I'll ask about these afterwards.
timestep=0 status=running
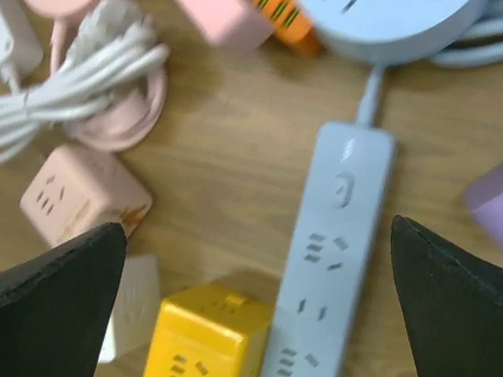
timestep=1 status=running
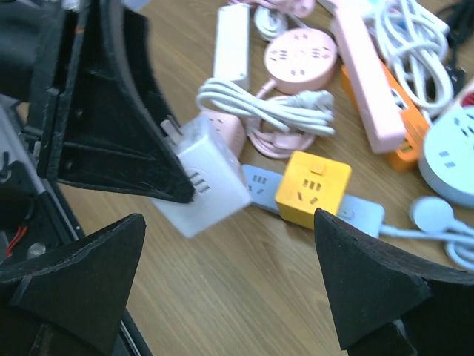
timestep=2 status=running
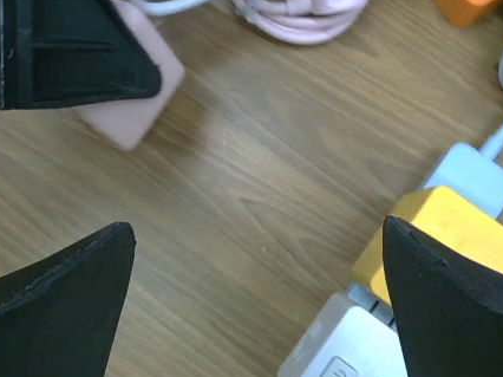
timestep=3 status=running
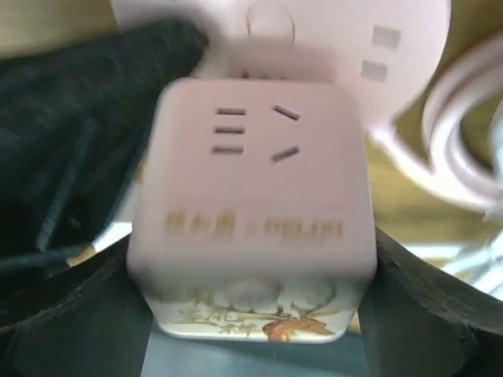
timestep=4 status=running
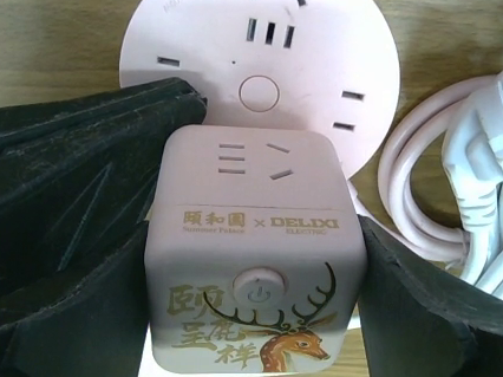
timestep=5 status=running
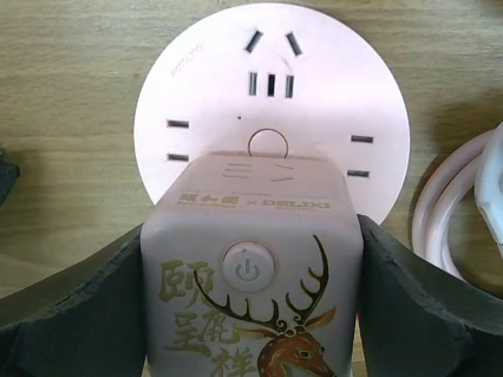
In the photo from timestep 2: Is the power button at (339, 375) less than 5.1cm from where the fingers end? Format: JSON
{"value": false}

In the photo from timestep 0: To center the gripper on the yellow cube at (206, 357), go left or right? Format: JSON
{"value": "left"}

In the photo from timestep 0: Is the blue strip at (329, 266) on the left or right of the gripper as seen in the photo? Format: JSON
{"value": "right"}

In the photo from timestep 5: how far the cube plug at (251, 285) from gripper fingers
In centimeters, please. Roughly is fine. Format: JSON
{"value_cm": 4}

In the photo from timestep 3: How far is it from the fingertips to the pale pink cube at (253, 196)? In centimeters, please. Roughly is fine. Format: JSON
{"value_cm": 4}

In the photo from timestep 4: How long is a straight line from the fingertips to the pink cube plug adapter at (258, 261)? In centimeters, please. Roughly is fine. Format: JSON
{"value_cm": 4}

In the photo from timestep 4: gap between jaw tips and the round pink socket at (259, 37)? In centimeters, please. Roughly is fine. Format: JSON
{"value_cm": 6}

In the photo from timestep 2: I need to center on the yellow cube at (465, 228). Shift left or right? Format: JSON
{"value": "right"}

